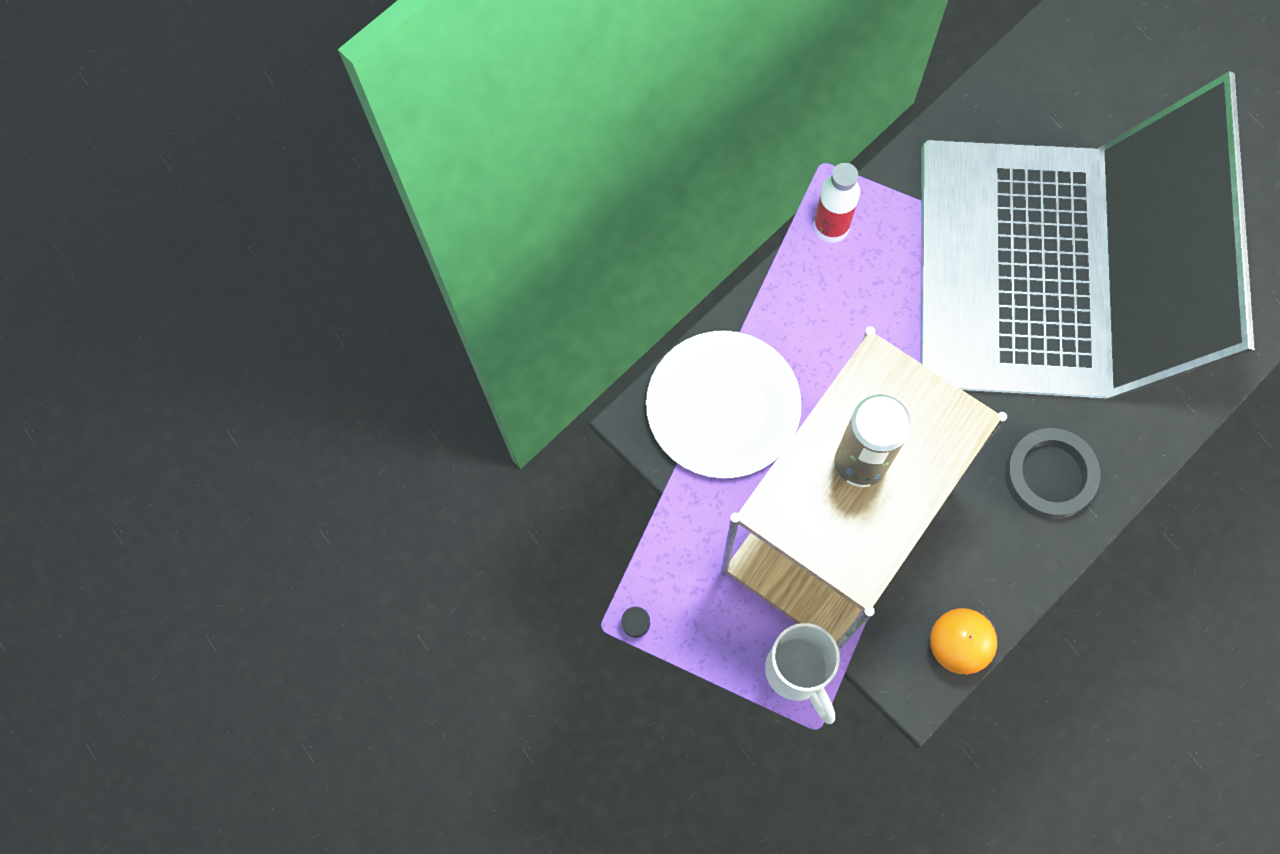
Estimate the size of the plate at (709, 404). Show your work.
Physical size ~ 18.4 cm
Opposite edges: (647, 404), (800, 404)
Apparent size = 800 - 647 = 153 px
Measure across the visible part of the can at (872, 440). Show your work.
Physical size ~ 5.0 cm
Opposite edges: (846, 427), (897, 453)
Apparent size = sqrt((897 - 846)**2 + (453 - 427)**2) = 57 px
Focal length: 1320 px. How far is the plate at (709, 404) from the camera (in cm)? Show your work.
Distance from the camera = focal length * physical size / apparent size = 1320 * 18.4 / 153 = 158.7 cm
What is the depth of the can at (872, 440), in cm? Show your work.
Distance from the camera = focal length * physical size / apparent size = 1320 * 5.0 / 57 = 115.8 cm
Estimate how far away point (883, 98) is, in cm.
246.7
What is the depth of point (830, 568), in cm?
126.0
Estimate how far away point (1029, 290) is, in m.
1.627
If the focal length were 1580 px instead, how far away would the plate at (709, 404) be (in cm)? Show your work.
Distance from the camera = focal length * physical size / apparent size = 1580 * 18.4 / 153 = 190.0 cm
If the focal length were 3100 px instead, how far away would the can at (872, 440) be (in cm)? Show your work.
Distance from the camera = focal length * physical size / apparent size = 3100 * 5.0 / 57 = 271.9 cm
